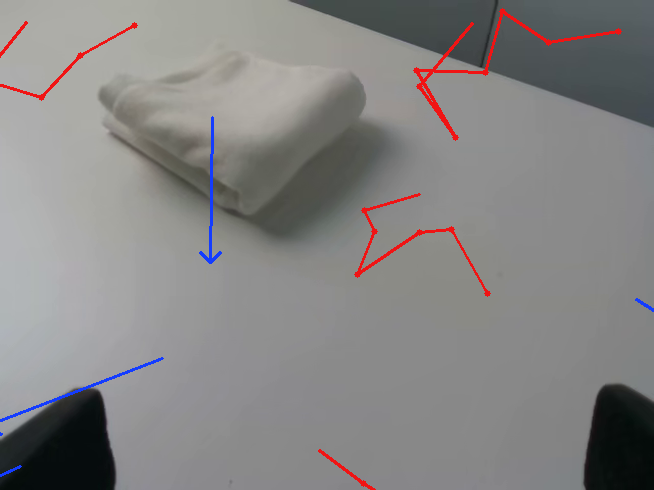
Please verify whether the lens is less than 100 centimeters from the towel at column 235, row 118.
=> yes
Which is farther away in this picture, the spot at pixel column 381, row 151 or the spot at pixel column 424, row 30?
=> spot at pixel column 424, row 30
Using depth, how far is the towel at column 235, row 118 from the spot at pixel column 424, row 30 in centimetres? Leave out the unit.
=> 39.2
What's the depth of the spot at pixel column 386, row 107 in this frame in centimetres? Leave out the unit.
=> 61.1
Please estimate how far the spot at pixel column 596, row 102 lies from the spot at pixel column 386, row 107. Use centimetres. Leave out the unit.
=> 29.3
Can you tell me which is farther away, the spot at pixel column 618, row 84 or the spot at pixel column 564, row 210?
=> spot at pixel column 618, row 84
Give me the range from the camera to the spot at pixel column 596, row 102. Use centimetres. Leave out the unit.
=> 74.3
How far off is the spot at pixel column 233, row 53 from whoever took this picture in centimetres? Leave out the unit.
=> 60.5
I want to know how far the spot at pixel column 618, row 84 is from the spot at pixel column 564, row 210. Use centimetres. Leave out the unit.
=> 27.9
